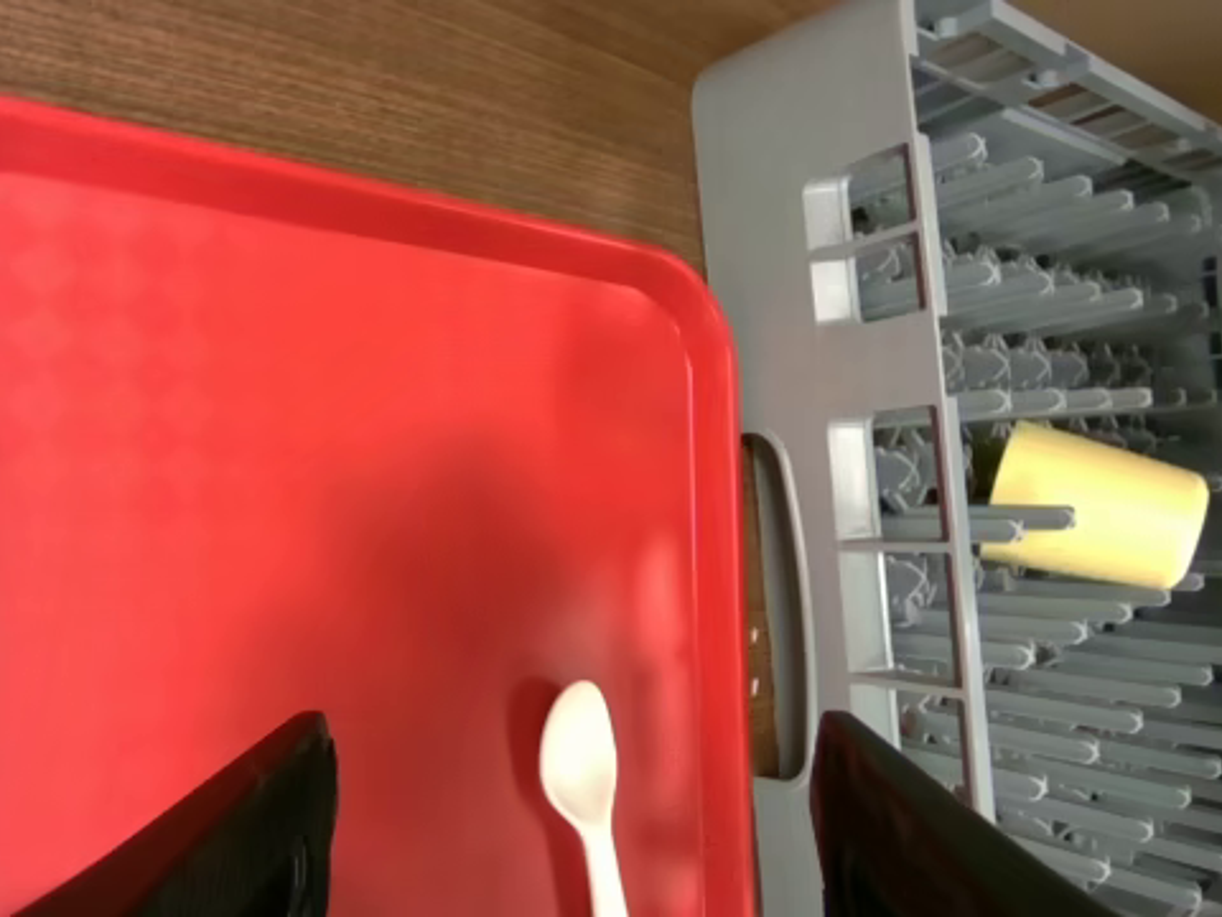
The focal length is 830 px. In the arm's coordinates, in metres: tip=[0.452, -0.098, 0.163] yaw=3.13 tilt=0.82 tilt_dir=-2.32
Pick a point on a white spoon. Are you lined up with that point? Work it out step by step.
White spoon: pixel (581, 762)
Going straight down, the gripper lands at: (219, 631)
Error right in the picture: about 0.122 m
Error up in the picture: about -0.051 m
Picture right, in the arm's axes = (cos(yaw), sin(yaw)) = (cos(3.13), sin(3.13)) = (-1.000, 0.012)
Picture up, in the arm's axes = (-sin(yaw), cos(yaw)) = (-0.012, -1.000)
Move = error right * picture right + error up * picture up = 0.122 * (-1.000, 0.012) + (-0.051) * (-0.012, -1.000) = (-0.121, 0.052) m
Target = tip + move = (0.452, -0.098) + (-0.121, 0.052) = (0.331, -0.046) m
Distance to move = sqrt((-0.121)^2 + 0.052^2) = 0.132 m
Lined up (within 0.02 m)? 0.132 >= 0.02, so no
